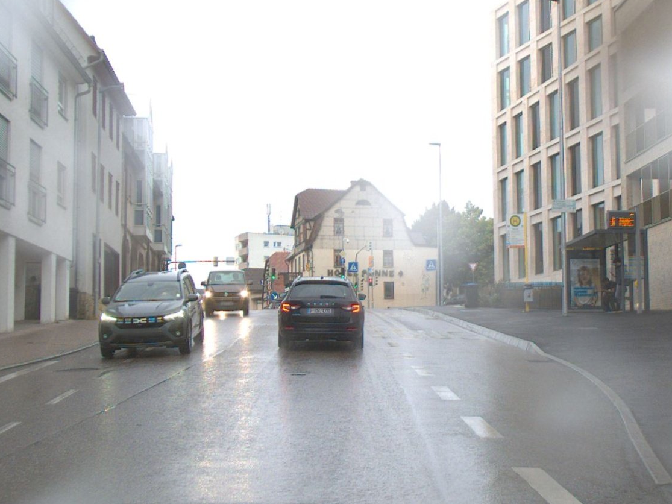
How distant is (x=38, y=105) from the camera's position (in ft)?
94.3

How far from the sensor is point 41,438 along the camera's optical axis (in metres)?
9.58

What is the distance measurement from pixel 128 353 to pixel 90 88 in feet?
57.1

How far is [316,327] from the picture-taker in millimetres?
19047

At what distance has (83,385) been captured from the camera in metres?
13.9

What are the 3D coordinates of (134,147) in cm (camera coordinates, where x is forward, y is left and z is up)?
(4751, 969, 479)

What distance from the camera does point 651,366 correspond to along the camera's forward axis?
16062 millimetres

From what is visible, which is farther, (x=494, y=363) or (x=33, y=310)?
(x=33, y=310)

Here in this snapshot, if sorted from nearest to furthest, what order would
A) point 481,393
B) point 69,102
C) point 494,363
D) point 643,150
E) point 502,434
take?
point 502,434 < point 481,393 < point 494,363 < point 69,102 < point 643,150

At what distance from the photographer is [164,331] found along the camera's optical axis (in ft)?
64.0

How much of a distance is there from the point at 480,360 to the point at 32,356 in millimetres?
9062

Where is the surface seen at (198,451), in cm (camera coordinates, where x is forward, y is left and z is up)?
(858, 120, -167)

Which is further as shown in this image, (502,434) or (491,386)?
(491,386)

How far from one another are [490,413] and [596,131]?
46.5 metres

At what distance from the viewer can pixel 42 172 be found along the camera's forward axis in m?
29.0

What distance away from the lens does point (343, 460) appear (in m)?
8.08

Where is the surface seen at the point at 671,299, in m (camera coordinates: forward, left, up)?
(34.95, -12.24, -1.65)

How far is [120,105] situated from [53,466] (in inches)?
1401

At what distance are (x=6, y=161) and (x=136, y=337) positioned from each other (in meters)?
8.48

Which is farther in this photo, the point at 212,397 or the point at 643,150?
the point at 643,150

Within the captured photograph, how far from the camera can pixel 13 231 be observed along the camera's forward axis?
25.9 metres

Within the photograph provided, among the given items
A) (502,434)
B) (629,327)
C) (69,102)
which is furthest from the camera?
(69,102)

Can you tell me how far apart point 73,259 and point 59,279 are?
0.91 meters
